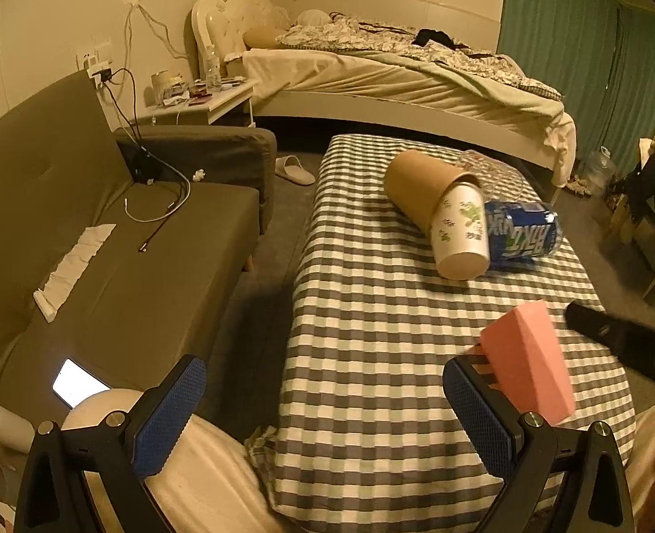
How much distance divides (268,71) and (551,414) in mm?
1564

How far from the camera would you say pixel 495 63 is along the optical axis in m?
1.410

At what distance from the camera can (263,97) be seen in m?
1.234

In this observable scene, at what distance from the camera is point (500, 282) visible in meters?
0.276

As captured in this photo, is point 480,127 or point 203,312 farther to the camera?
point 480,127

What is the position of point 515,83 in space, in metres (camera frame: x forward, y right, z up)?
(1.024, 0.967, 0.953)

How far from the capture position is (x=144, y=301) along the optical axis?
48.0 centimetres

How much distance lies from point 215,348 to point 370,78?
1.305 m

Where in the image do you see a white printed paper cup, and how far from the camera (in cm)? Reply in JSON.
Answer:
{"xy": [459, 235], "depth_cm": 24.3}

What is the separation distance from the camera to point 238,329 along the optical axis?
777 millimetres

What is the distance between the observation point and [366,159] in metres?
0.438

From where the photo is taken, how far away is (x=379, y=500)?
140 mm

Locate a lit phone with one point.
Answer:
[79,381]

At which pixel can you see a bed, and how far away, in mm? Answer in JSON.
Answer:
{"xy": [405, 82], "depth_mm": 1137}

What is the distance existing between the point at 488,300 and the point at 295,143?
1.533 metres

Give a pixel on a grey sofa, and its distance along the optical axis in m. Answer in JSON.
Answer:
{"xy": [114, 264], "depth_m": 0.533}

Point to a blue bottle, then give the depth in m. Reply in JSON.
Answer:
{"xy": [522, 233], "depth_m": 0.253}

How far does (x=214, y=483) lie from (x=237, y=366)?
606 millimetres

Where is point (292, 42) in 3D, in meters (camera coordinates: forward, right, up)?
(1.172, -0.179, 1.176)

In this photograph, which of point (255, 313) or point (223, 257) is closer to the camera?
point (223, 257)

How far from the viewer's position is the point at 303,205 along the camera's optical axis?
3.902 feet

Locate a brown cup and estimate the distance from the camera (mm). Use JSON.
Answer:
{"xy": [420, 186], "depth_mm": 280}

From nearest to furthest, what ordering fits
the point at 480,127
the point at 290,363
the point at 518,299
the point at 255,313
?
the point at 290,363 → the point at 518,299 → the point at 255,313 → the point at 480,127
